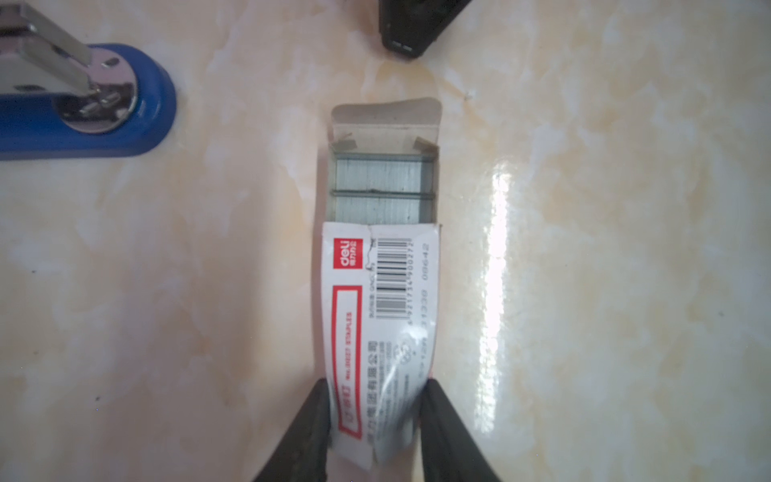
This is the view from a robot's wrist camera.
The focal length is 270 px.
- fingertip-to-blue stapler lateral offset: left: 10.0cm
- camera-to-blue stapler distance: 9.4cm
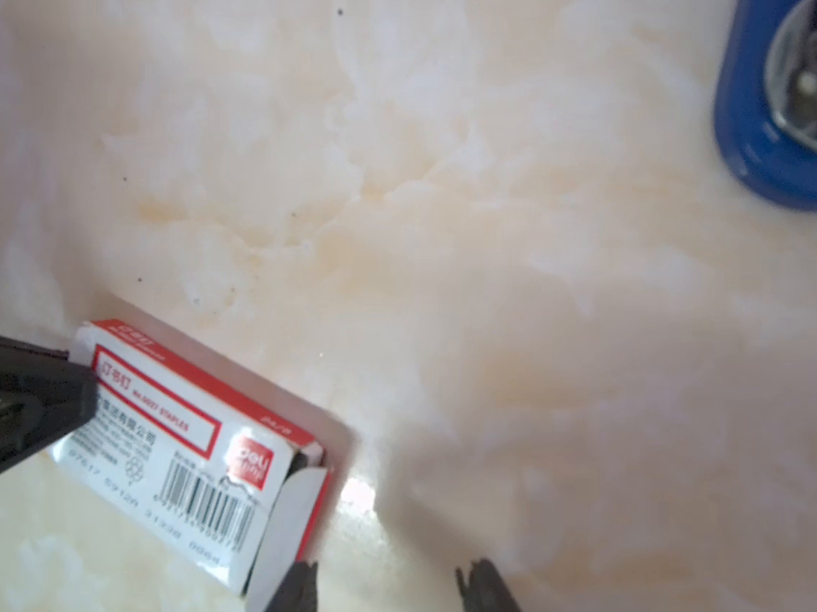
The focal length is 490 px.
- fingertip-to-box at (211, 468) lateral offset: left: 4.2cm
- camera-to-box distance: 12.0cm
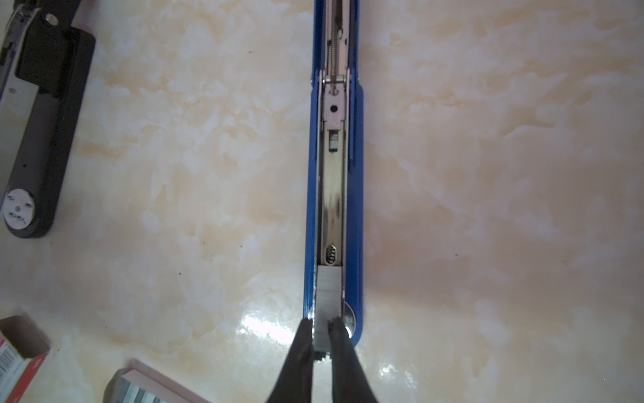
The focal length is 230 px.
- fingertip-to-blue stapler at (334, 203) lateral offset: right: 0.9cm
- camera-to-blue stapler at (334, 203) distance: 11.7cm
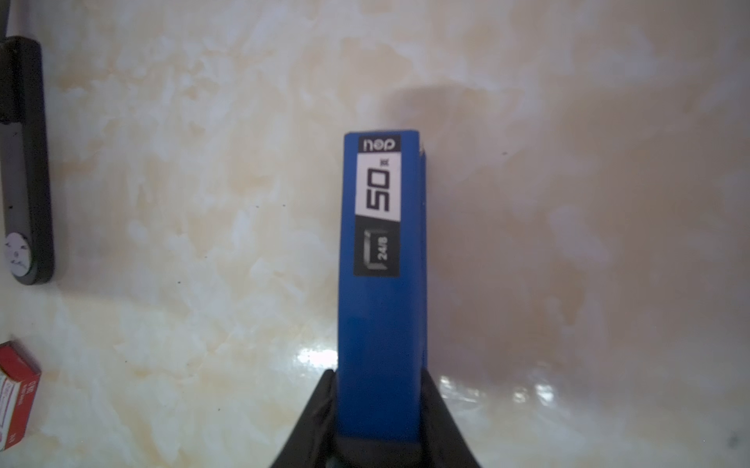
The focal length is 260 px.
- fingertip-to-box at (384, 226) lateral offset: right: 0.4cm
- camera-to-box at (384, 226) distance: 7.3cm
